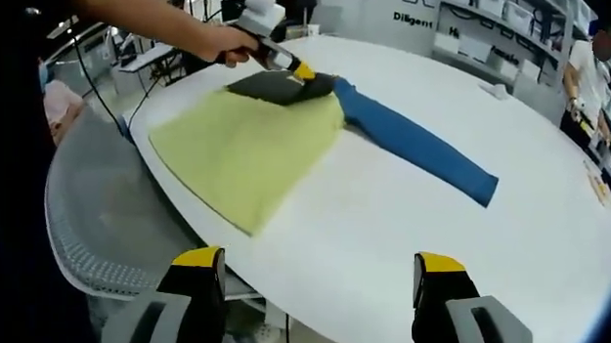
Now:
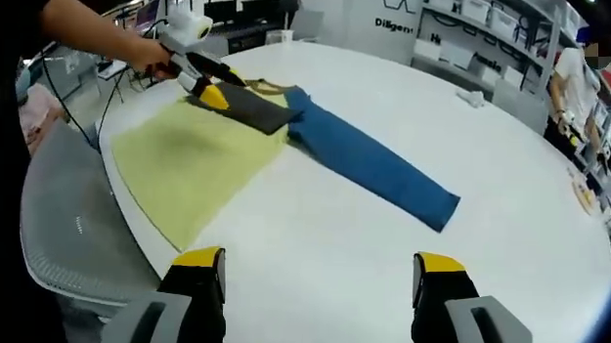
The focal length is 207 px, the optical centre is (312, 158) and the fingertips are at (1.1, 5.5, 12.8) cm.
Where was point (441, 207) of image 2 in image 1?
[484, 186]
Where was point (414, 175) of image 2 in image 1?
[459, 157]
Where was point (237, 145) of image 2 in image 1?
[291, 131]
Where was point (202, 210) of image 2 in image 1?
[268, 194]
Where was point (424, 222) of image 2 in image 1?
[472, 197]
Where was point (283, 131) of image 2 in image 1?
[340, 117]
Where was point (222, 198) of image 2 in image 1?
[288, 182]
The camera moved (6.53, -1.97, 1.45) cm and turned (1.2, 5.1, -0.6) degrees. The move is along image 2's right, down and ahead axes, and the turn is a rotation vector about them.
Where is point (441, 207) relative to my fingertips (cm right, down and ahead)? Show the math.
Match in image 1: (484, 186)
Lens distortion: large, but it has little effect on this depth
Without the rotation = (484, 186) rotated by (-1.2, -5.1, 0.6) degrees = (455, 190)
Disparity in y = 190 - 207 = -17 px
Pixels from centre = 190 - 158 = 32 px
Depth = (focal length · move down - pixels from centre · move ahead) / disparity = (207 · (-1.97) - 32 · 1.45) / (-17) = (-407.79 - 46.4) / (-17) = -454.19 / (-17) = 26.7 cm
Right of the camera ≈ 19.9 cm
Down from the camera ≈ 7.5 cm
Offset = (right, down, depth) - fingertips = (19.9, 7.5, 26.7) - (1.1, 5.5, 12.8) = (18.8, 2.0, 13.9) cm
Would closing now pinch that exact spot? no
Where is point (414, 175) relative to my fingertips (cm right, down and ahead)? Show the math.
Match in image 1: (459, 157)
Lens distortion: too large to triangulate
Depth ≈ 31.0 cm
Right of the camera ≈ 16.8 cm
Down from the camera ≈ 2.7 cm
Offset = (right, down, depth) - fingertips = (16.8, 2.7, 31.0) - (1.1, 5.5, 12.8) = (15.7, -2.8, 18.2) cm
Would closing now pinch that exact spot? no
